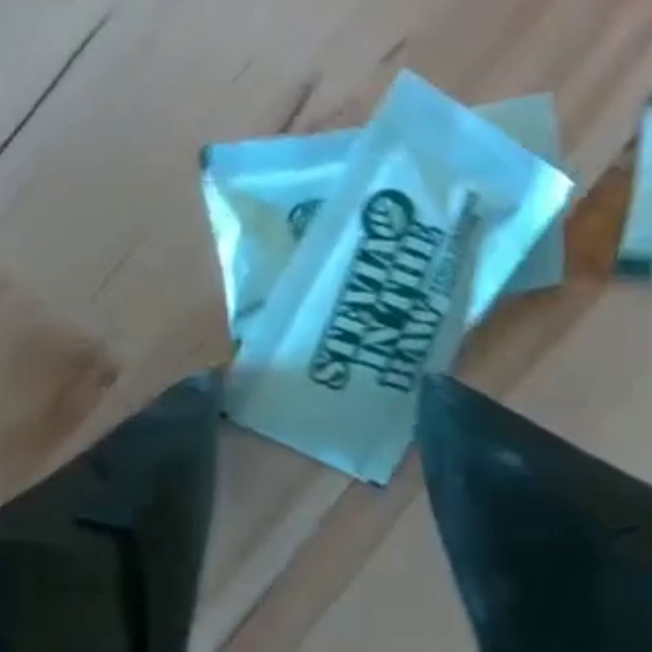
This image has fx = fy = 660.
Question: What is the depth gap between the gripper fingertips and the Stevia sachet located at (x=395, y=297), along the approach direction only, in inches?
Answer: 0.3 inches.

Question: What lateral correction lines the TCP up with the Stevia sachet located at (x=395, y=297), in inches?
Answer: Right: 0.4 inches.

